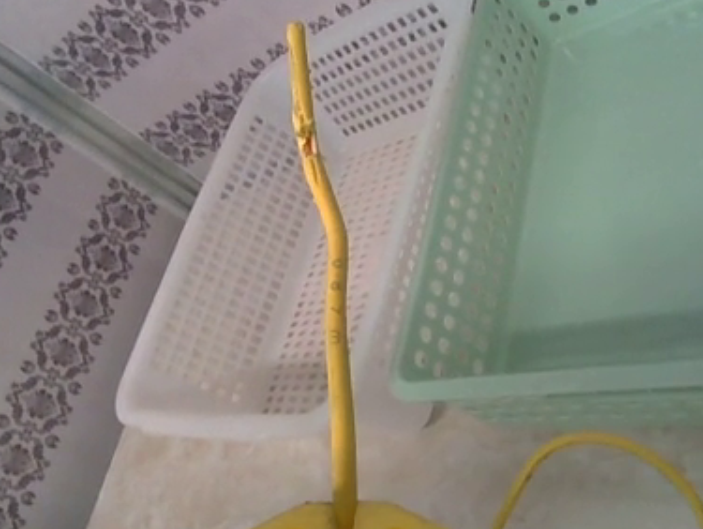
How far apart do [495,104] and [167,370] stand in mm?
314

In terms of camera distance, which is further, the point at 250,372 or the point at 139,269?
the point at 139,269

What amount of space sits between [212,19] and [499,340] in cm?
41.9

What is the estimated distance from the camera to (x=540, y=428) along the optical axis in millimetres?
406

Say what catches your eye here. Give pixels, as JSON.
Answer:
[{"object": "yellow cable", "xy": [336, 276]}]

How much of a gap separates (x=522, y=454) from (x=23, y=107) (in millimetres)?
669

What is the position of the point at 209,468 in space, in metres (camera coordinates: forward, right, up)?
(0.613, -0.119, -0.169)

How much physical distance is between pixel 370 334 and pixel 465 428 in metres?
0.107

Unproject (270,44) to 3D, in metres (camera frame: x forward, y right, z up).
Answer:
(0.691, -0.076, 0.207)

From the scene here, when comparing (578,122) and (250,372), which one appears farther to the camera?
(250,372)

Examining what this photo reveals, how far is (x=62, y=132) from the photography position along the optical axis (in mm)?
834

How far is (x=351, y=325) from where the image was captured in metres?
0.556

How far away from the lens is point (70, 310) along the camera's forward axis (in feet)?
2.640

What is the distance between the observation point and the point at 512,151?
498 millimetres

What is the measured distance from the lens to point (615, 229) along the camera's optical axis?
43.8 cm

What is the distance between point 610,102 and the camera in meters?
0.492

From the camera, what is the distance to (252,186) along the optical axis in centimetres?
64.9

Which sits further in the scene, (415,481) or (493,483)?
(415,481)
